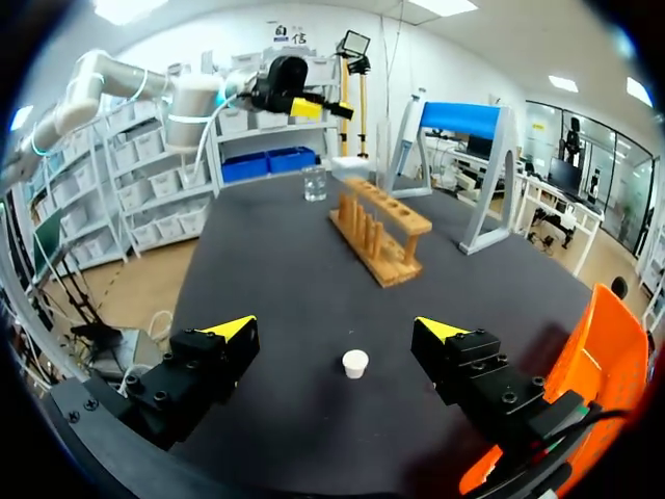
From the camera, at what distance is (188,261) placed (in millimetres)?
1616

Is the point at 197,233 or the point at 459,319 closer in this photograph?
the point at 459,319

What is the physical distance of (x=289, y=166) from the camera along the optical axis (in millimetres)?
1834

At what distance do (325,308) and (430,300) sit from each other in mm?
136

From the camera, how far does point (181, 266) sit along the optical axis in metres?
1.55

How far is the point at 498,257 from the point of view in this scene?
1.072ft

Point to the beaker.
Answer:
(314, 183)

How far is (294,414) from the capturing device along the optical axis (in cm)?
14.9

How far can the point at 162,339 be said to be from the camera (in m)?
0.94

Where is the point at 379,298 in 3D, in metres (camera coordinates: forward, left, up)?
(0.271, -0.055, -0.071)

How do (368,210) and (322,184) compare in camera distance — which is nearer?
(368,210)

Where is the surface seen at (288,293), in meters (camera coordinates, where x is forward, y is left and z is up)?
(0.284, 0.066, -0.067)

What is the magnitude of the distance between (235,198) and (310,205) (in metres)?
0.27

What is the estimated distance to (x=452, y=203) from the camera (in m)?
0.55

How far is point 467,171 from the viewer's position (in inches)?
112.69

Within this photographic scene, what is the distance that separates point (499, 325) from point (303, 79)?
1.599 feet

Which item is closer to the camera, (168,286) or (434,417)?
(434,417)
